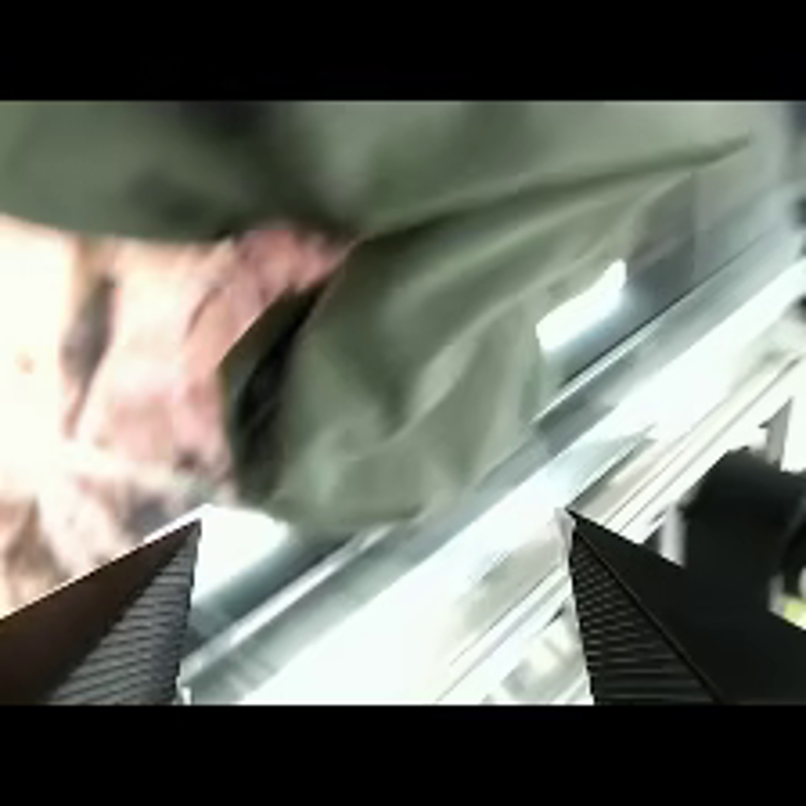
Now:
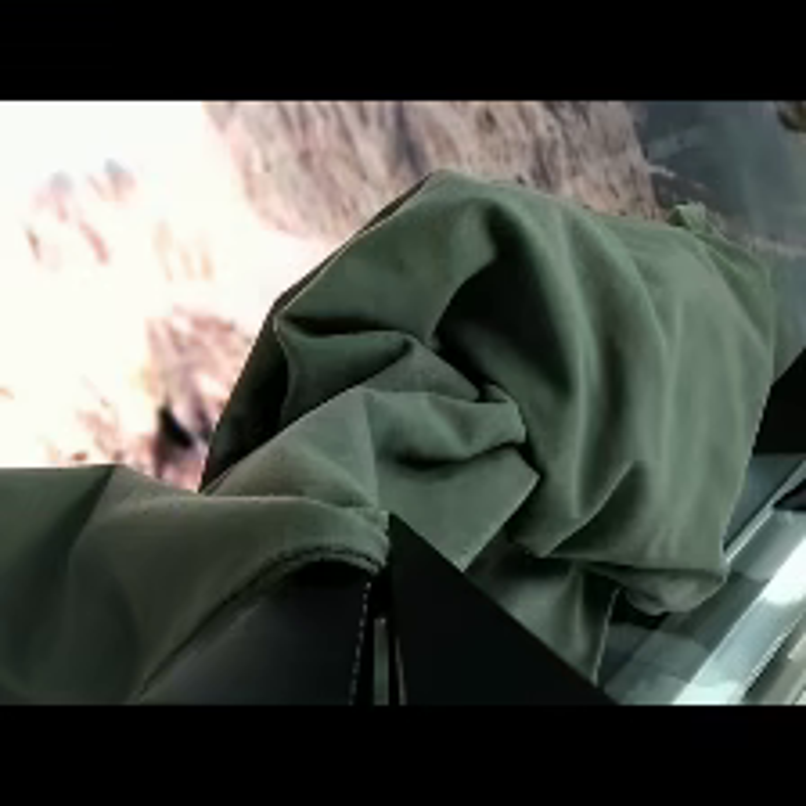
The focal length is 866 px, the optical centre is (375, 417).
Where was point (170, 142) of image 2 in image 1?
out of view
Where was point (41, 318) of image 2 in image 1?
out of view
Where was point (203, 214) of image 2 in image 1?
out of view
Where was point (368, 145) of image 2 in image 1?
out of view
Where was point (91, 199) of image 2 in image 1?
out of view
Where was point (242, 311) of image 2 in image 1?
out of view
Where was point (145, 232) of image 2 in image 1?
out of view
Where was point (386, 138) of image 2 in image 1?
out of view
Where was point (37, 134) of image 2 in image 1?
out of view
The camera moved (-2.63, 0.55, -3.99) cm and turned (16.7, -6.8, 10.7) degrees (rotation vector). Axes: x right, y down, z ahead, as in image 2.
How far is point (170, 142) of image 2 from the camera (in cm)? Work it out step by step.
In image 1: out of view, so can't triangulate
Estimated depth ≈ 27.5 cm
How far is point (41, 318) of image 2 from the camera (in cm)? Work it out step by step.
In image 1: out of view, so can't triangulate
Estimated depth ≈ 24.9 cm
